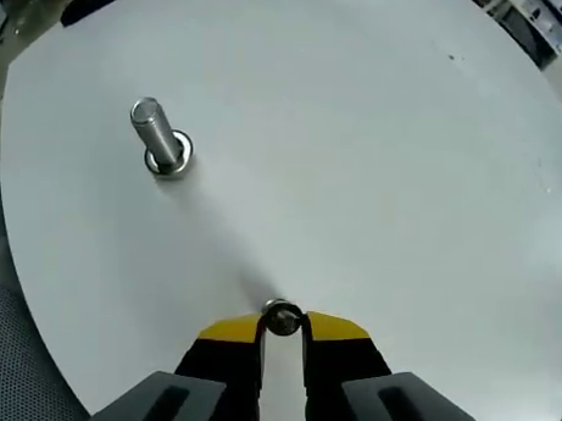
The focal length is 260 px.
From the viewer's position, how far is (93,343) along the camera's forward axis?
13.5cm

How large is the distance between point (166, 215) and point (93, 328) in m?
0.108

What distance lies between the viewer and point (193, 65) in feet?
0.699

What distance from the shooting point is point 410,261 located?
0.182 meters

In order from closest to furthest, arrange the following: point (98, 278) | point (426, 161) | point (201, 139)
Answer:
point (98, 278), point (201, 139), point (426, 161)

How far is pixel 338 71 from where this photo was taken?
0.753ft

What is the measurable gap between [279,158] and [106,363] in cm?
20.8

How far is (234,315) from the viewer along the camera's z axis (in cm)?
15.7

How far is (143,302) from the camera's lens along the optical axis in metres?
0.151

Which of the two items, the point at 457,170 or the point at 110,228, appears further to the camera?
the point at 457,170

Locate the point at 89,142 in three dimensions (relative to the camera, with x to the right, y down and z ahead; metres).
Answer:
(-0.171, -0.060, 0.179)

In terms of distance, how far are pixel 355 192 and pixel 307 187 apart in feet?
0.123

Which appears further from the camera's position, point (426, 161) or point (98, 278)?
point (426, 161)

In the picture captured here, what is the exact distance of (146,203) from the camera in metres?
0.171

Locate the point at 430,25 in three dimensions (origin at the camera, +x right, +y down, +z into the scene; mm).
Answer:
(268, -319, 306)

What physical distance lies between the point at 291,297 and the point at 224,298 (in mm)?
44

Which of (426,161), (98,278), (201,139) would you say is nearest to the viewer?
(98,278)

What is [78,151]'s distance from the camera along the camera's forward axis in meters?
0.175

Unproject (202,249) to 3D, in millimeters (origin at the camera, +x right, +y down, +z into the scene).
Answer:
(-52, 27, 167)

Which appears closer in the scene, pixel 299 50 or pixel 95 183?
pixel 95 183

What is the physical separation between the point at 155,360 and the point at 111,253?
8.3 centimetres

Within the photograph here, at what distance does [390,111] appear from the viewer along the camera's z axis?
0.222 m

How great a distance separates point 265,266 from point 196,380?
0.113 meters
